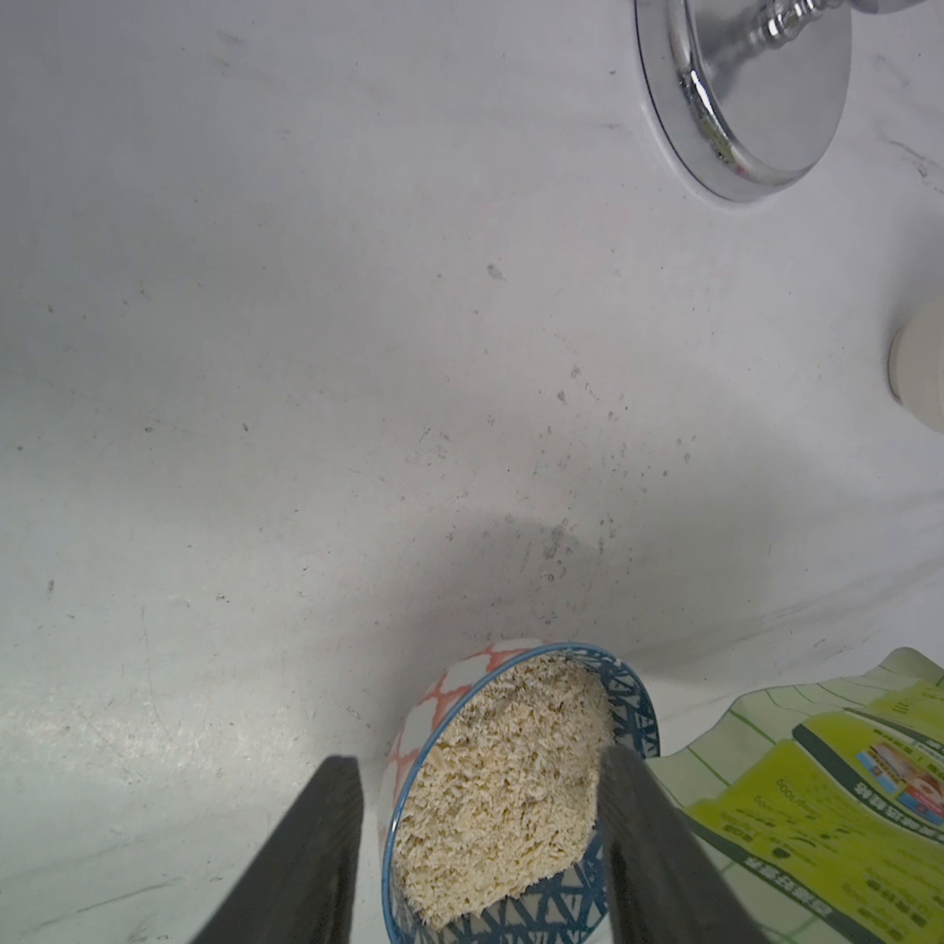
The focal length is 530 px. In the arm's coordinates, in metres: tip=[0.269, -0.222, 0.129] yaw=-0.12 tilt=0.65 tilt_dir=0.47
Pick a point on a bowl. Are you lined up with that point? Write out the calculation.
Bowl: pixel (938, 345)
Spot straight below the gripper: (292, 592)
Gap right in the picture ≈ 0.406 m
Gap up in the picture ≈ 0.094 m
Picture right, in the arm's axes = (cos(yaw), sin(yaw)) = (cos(-0.12), sin(-0.12)) = (0.993, -0.120)
Picture up, in the arm's axes = (-sin(yaw), cos(yaw)) = (0.120, 0.993)
Move = gap right * picture right + gap up * picture up = 0.406 * (0.993, -0.120) + 0.094 * (0.120, 0.993) = (0.414, 0.045) m
Target = tip + move = (0.269, -0.222) + (0.414, 0.045) = (0.683, -0.177) m
Distance to move = sqrt(0.414^2 + 0.045^2) = 0.416 m
Lined up (within 0.02 m)? 0.416 >= 0.02, so no
